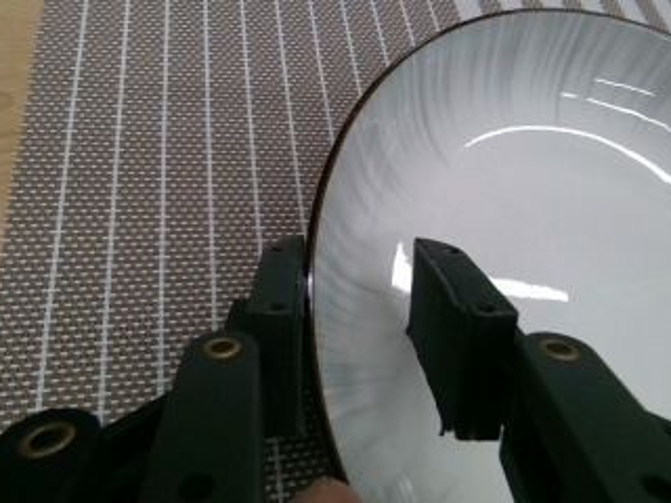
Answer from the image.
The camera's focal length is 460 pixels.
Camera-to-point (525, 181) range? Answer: Its depth is about 5.7 inches.
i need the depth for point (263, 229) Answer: 5.0 inches from the camera.
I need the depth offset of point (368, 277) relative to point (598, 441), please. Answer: 2.1 inches behind.
